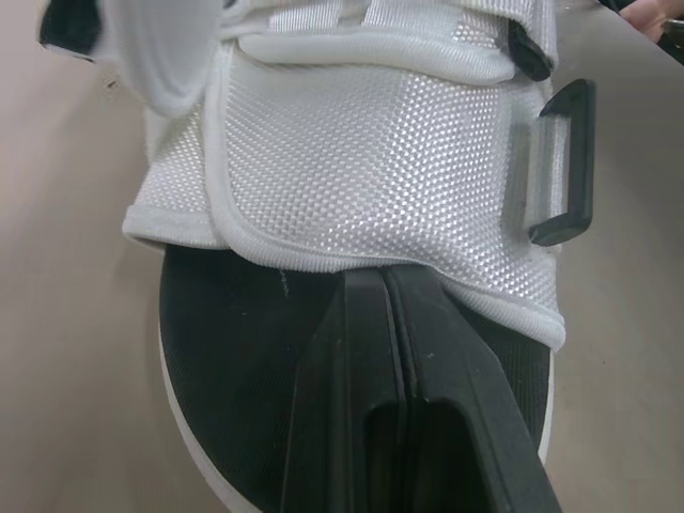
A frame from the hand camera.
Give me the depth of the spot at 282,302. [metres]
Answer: 0.098 m
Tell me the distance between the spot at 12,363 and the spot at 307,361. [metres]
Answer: 0.103 m
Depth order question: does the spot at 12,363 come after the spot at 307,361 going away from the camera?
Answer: yes
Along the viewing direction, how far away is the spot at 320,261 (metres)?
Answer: 0.087 m
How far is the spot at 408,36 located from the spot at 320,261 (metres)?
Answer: 0.054 m
